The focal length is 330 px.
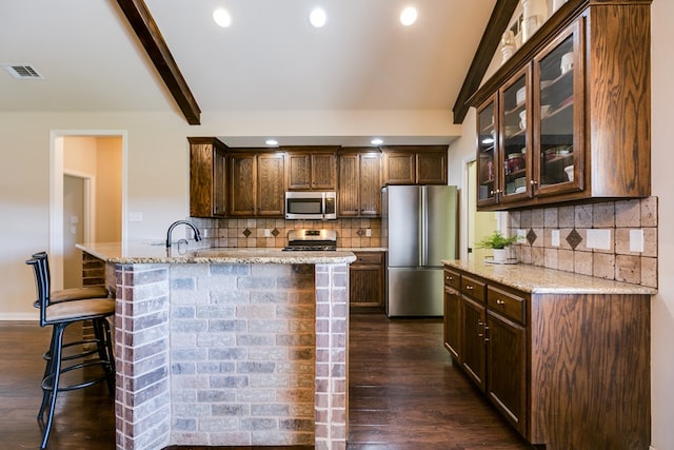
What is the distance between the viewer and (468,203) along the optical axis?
414cm

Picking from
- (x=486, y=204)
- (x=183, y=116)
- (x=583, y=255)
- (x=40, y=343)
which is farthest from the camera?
(x=183, y=116)

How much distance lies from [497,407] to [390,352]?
46.8 inches

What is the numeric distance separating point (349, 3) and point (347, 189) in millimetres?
2279

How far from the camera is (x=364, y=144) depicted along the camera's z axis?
4535 millimetres

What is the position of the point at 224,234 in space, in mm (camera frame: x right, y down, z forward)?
(-1695, 143, 4953)

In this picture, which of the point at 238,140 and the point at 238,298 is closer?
the point at 238,298

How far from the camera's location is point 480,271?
2.24 metres

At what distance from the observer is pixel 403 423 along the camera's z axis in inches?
79.0

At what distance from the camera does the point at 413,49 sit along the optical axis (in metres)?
3.28

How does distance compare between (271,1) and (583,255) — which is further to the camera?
(271,1)

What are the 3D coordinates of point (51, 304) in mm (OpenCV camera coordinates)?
(-1806, 499, 2070)

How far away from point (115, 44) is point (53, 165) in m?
1.91

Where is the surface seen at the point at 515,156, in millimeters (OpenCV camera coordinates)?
(1250, -479, 2295)

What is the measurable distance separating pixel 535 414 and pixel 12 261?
5531 mm

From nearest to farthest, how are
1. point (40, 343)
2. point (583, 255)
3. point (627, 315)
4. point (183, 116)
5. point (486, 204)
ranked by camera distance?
point (627, 315), point (583, 255), point (486, 204), point (40, 343), point (183, 116)

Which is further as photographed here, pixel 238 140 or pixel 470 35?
pixel 238 140

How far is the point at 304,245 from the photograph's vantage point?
4.83 metres

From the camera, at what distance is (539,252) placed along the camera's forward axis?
2.52 m

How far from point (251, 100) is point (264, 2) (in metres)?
1.14

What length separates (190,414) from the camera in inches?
70.8

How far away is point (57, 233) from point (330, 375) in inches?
165

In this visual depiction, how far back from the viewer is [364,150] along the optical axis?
183 inches
